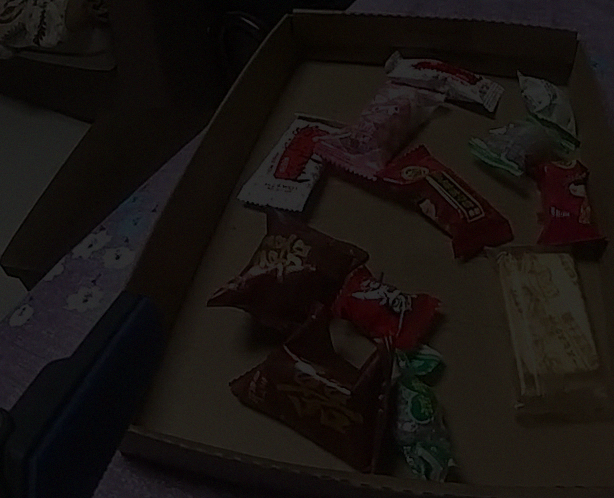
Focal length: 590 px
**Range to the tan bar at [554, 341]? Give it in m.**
approx. 0.222 m

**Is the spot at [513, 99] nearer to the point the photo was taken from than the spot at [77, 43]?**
yes

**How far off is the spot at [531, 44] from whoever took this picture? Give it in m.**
approx. 0.346 m

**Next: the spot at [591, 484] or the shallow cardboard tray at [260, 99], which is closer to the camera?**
the spot at [591, 484]

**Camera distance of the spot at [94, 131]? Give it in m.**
approx. 0.908 m

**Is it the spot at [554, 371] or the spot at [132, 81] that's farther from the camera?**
the spot at [132, 81]

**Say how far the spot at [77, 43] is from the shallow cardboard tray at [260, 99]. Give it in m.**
approx. 1.370 m

